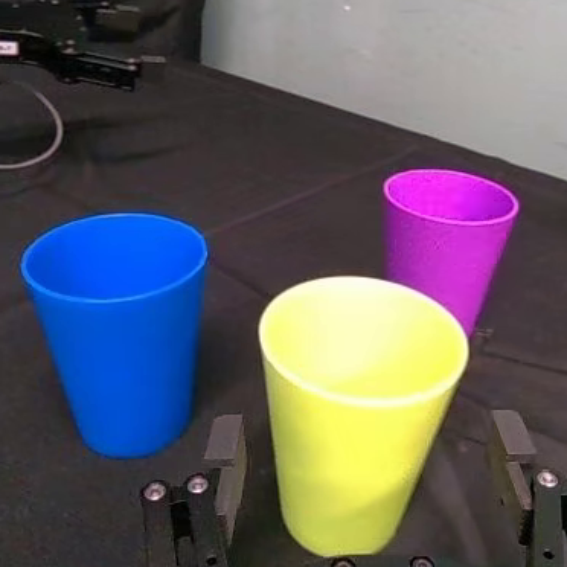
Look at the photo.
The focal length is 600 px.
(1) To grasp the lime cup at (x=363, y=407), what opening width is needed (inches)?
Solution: 2.1
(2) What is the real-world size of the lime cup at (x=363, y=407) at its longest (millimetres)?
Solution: 94
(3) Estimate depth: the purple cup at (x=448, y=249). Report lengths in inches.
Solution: 10.4
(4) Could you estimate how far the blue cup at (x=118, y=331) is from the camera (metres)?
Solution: 0.197
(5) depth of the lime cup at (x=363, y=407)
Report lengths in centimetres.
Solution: 15.5
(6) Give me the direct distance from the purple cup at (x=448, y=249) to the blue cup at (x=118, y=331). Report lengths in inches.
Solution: 5.6
